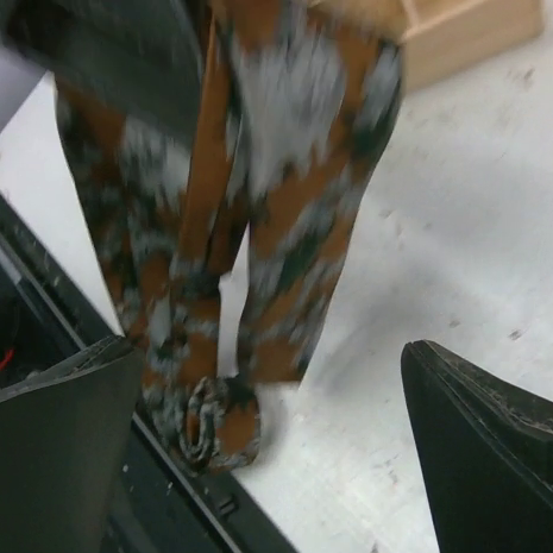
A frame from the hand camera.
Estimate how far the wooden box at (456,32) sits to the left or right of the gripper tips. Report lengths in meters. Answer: right by 0.13
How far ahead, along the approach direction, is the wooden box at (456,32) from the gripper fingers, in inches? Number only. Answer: 11
